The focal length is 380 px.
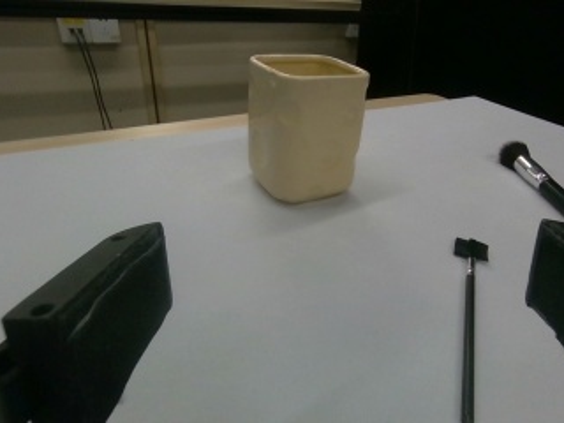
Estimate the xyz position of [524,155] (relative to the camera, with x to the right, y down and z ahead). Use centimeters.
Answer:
(27.1, -6.2, 40.6)

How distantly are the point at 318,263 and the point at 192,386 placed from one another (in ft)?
0.382

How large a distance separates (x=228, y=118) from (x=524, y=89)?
0.964 metres

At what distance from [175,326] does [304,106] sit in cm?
17.1

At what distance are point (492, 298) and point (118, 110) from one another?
4.783ft

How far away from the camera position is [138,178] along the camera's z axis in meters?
0.360

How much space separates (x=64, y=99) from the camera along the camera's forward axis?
51.76 inches

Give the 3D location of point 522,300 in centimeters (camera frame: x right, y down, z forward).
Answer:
(16.1, 6.0, 24.4)

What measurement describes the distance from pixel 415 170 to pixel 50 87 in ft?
4.236

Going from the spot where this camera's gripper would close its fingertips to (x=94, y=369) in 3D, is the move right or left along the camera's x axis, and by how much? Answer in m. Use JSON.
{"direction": "left", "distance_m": 0.049}

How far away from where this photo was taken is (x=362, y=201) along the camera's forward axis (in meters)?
0.344

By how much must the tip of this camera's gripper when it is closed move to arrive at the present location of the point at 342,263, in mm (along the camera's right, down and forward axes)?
(25, 29, 157)

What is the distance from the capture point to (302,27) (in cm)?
167.8

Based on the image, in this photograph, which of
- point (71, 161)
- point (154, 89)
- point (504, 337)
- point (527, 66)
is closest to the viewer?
point (504, 337)

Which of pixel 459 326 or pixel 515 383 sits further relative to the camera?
pixel 459 326

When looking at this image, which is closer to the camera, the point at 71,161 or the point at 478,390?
the point at 478,390

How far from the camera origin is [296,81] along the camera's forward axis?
27.0 cm

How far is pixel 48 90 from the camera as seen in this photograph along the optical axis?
1.280 m

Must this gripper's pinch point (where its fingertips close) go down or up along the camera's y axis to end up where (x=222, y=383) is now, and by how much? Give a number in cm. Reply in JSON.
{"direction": "down", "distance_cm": 7.7}

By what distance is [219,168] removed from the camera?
1.266 feet

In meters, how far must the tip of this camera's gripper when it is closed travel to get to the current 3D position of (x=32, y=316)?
0.077

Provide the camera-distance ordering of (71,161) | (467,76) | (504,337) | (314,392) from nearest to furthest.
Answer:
(314,392) < (504,337) < (71,161) < (467,76)

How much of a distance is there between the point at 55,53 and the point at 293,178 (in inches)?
49.62

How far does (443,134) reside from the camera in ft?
1.653

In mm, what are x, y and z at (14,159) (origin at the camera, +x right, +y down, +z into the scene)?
(-254, -50, 382)

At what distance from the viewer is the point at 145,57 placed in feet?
4.576

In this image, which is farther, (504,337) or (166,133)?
(166,133)
